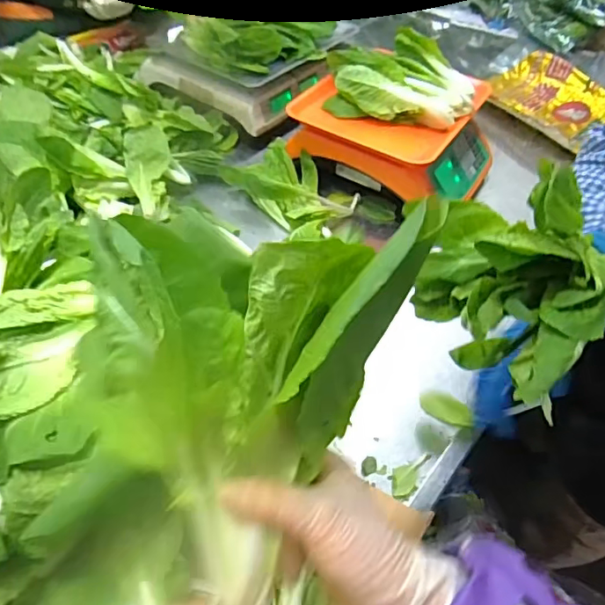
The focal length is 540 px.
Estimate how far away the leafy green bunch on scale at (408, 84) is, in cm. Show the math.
Opposite edges: (329, 66), (473, 84)
Real size ≈ 21.6 cm
Apparent size = √((473 - 329)² + (84 - 66)²) = 145 px
Distance = focal length · real size / apparent size = 540 · 21.6 / 145 = 80.4 cm
